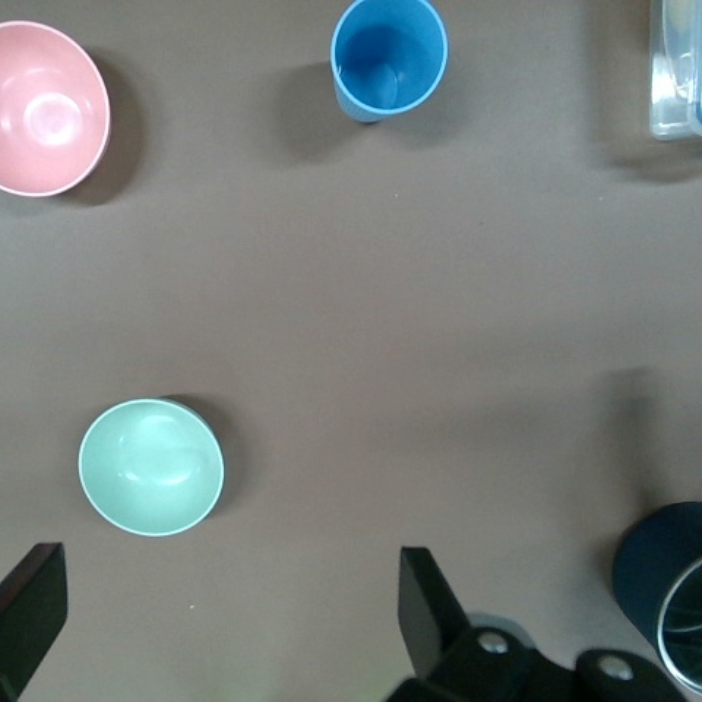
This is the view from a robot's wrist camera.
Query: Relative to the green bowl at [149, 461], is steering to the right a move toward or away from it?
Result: away from
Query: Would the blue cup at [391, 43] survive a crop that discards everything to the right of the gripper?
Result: no
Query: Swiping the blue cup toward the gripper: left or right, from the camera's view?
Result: left
